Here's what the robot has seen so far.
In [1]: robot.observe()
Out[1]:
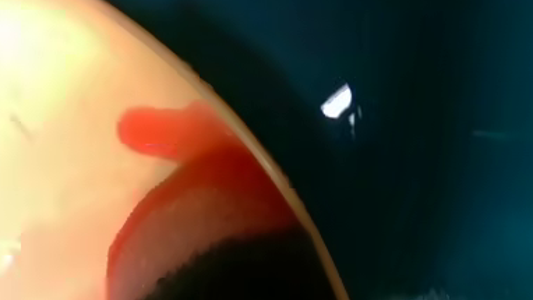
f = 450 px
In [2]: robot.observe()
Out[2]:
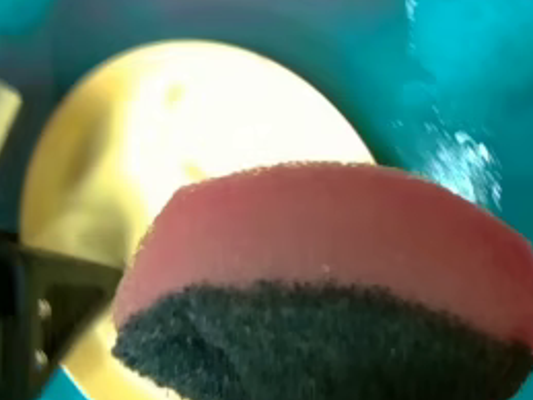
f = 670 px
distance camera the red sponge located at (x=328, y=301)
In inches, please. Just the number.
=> 2.6
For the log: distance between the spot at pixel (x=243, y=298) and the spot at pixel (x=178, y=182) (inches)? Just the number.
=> 9.5
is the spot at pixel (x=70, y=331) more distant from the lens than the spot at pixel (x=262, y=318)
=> yes
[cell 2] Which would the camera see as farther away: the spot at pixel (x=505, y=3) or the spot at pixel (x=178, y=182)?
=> spot at pixel (x=178, y=182)
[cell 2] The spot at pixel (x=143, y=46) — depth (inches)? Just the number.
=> 12.3
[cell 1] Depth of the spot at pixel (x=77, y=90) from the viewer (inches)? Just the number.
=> 3.9
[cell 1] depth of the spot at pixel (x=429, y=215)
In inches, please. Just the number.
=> 3.5
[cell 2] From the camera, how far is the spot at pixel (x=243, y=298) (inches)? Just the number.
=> 2.8
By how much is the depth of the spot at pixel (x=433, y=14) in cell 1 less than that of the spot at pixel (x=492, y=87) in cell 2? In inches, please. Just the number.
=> 6.8
